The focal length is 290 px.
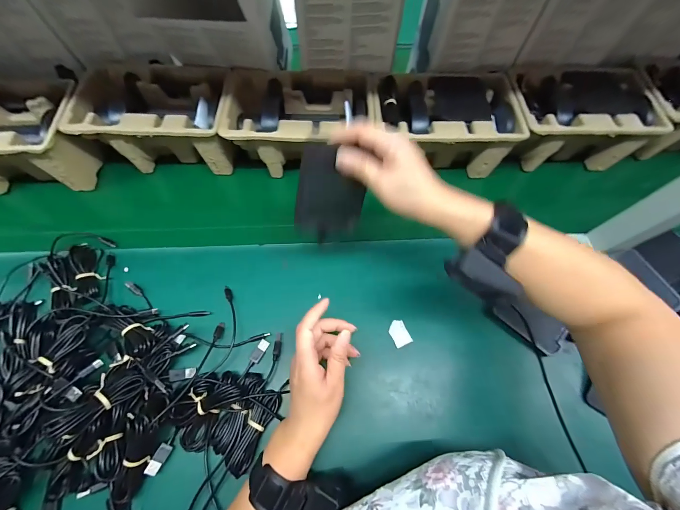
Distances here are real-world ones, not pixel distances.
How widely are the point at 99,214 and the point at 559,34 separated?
2.833 ft

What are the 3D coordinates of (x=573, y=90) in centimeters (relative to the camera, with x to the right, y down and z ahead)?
(37.5, -26.4, 46.8)

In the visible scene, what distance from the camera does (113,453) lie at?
32.1cm

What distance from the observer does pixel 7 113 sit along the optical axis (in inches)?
17.85

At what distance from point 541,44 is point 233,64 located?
503 mm

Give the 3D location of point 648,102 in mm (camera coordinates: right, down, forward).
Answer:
(493, -243, 467)

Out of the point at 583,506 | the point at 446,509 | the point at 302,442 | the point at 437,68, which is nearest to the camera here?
the point at 583,506

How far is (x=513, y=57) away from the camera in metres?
0.493

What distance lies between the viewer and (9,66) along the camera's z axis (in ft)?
1.573

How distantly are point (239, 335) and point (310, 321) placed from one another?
18.4 centimetres

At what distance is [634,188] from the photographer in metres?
0.606

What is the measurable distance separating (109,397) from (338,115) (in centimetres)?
47.7

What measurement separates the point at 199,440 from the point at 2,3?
0.658 meters

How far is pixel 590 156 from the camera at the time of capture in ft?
1.752

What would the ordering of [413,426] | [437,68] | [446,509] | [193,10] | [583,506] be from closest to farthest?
1. [583,506]
2. [446,509]
3. [413,426]
4. [193,10]
5. [437,68]

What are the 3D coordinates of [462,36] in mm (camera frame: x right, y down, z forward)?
(188, -335, 447)

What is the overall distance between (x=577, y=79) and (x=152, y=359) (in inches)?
29.34

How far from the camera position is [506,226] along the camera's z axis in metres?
0.261

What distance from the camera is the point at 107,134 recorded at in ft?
1.400

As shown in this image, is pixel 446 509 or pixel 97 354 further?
pixel 97 354

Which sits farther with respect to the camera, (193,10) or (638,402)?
(193,10)

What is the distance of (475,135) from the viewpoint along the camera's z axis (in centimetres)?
42.7

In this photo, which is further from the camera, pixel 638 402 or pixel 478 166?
pixel 478 166
